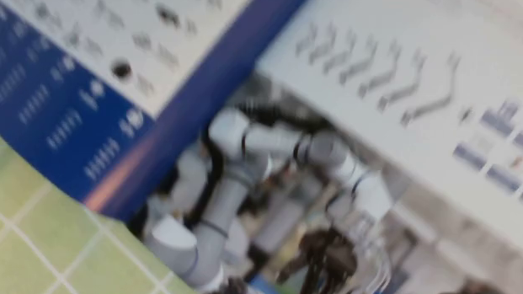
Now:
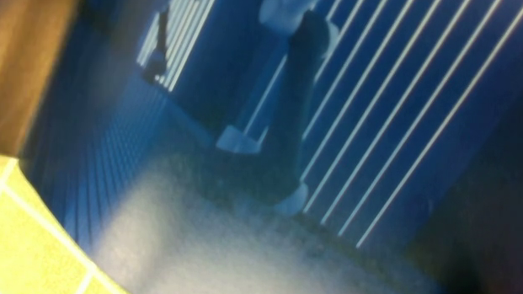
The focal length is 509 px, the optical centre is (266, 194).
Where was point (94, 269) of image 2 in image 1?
[161, 287]
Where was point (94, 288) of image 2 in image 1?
out of view
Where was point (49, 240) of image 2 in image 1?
[130, 266]
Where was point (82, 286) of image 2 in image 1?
out of view
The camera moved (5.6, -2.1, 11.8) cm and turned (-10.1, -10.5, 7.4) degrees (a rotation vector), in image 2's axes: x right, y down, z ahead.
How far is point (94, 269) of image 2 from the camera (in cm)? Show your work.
In image 1: (161, 287)
Lens distortion: small
With the camera's turn undone = (161, 287) rotated by (10.1, 10.5, -7.4) degrees = (263, 202)
Parallax in x = 263 - 94 = 169 px
Pixels from centre = 263 - 266 = -3 px
Depth = (focal length * move right - pixels from centre * move ahead) / parallax = (509 * 5.6 - (-3) * 11.8) / 169 = (2850.4 - (-35.4)) / 169 = 2885.8 / 169 = 17.1 cm
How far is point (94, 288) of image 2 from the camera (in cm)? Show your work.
In image 1: out of view, so can't triangulate
Depth by eye: about 17.3 cm
